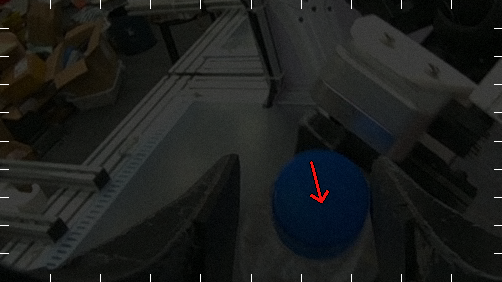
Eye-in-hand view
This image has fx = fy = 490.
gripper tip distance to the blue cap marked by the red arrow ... 1.4 cm
